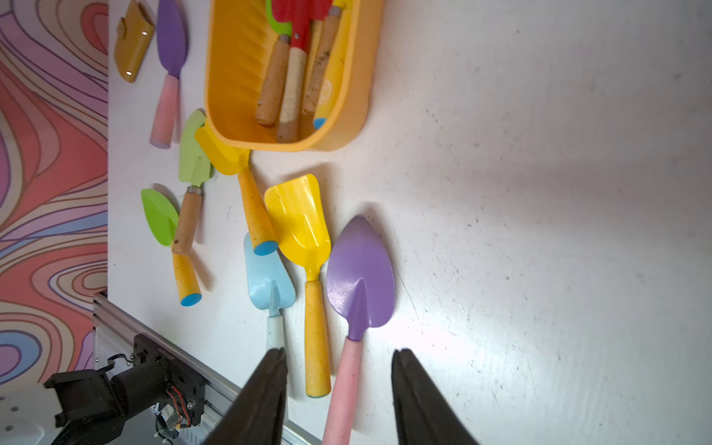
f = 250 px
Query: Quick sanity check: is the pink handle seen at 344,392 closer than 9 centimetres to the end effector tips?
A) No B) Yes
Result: A
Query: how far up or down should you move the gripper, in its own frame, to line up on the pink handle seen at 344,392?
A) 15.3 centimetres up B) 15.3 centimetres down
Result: B
